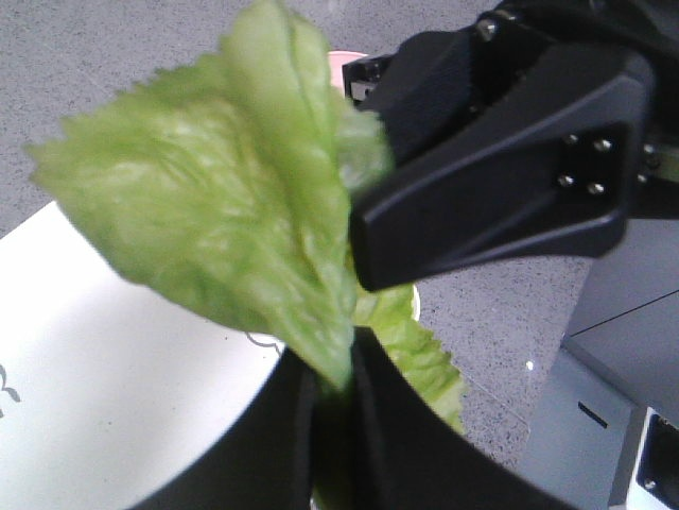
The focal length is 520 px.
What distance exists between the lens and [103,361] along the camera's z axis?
34.8 cm

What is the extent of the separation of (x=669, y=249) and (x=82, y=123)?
3.900 ft

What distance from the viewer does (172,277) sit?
0.107 metres

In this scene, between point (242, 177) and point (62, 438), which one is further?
point (62, 438)

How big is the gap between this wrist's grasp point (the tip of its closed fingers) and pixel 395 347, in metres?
0.025

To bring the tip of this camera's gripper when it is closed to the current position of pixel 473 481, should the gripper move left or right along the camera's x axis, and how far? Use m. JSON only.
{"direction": "right", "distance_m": 0.017}

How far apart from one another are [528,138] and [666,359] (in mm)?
1408

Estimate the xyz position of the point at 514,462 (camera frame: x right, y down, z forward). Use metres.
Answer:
(0.144, 0.176, 0.405)

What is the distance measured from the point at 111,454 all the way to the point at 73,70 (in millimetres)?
315

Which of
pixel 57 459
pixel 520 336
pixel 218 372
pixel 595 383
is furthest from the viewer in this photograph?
pixel 595 383

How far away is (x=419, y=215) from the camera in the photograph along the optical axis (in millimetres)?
104

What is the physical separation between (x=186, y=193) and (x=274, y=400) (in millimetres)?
47

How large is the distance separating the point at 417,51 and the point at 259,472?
0.130 metres

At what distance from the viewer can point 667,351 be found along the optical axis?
1.223 m

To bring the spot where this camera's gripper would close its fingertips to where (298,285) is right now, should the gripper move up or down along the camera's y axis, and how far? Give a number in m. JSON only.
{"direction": "up", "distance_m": 0.020}

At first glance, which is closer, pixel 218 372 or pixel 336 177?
pixel 336 177

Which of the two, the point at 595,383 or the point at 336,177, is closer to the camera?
the point at 336,177

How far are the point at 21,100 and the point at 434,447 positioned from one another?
0.459 metres

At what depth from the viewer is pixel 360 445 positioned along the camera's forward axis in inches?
3.29

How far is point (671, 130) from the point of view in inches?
4.74

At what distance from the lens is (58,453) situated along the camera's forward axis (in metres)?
0.318

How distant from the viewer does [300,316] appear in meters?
0.101

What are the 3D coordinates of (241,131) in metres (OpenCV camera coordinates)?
(-0.018, -0.021, 0.108)

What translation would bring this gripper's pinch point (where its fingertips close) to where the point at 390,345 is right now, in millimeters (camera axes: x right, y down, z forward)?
(17, 0, 17)

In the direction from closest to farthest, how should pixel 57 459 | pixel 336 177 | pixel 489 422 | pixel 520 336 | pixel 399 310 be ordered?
pixel 336 177, pixel 399 310, pixel 57 459, pixel 489 422, pixel 520 336

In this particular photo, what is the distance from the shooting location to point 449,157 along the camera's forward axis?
0.104 metres

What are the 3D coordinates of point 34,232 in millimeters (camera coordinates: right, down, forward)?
(-204, 0, 370)
